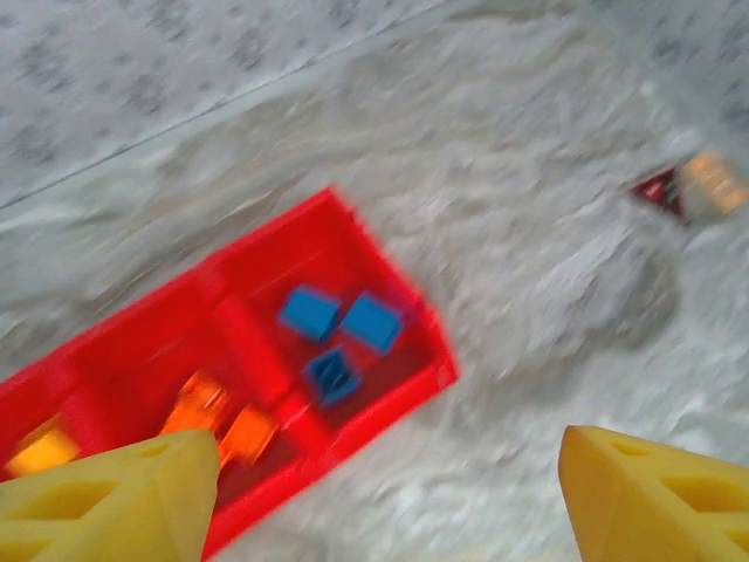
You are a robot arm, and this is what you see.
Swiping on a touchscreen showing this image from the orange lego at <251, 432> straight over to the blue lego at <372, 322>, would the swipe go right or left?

Right.

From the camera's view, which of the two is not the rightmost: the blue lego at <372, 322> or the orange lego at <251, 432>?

The orange lego.

